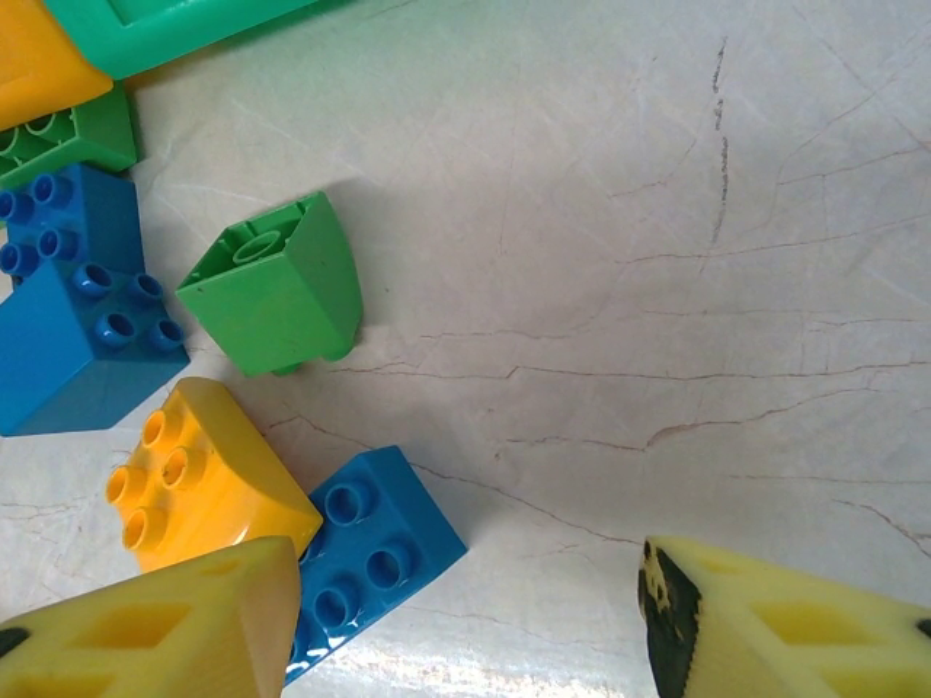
How far ahead of your fingertips is the green brick at pixel (277, 285), counting only the way the gripper faces? Tell me briefly.
Answer:
About 0.053 m along the axis.
how far left or right do the fingers have to go to be in line with the blue brick at pixel (364, 559)
Tell me briefly.
Answer:
Best guess: 0.022 m left.
Say whether I should move up or down, in my camera's view, to point at the green brick at pixel (277, 285). Tell me briefly.
Answer:
Go up.
Give the distance from the end effector fingertips to the yellow brick at pixel (204, 473). Tell me briefly.
Answer:
About 0.064 m straight-line.
The green brick at pixel (277, 285), relative to the gripper: left side or right side? Tell me briefly.
Answer:
Hmm, left.
